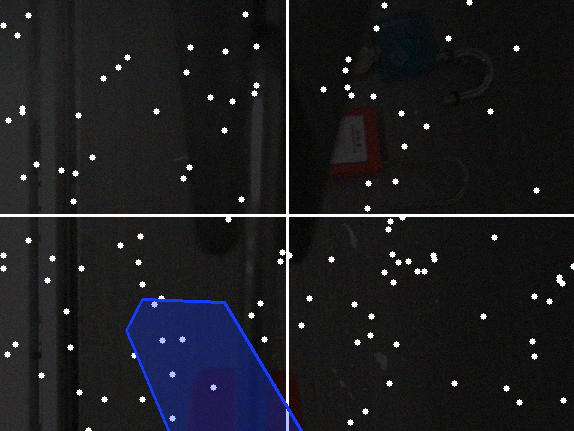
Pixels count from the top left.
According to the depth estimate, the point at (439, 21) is 13.3 inches from the camera.
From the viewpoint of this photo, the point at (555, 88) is 13.2 inches away.
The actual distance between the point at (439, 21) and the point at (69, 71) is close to 10.0 inches.
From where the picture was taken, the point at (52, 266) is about 11.6 inches away.
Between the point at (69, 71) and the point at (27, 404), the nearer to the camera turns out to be the point at (27, 404).
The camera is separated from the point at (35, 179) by 12.1 inches.
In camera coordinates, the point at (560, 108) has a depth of 13.1 inches.
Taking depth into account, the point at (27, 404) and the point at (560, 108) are 15.2 inches apart.
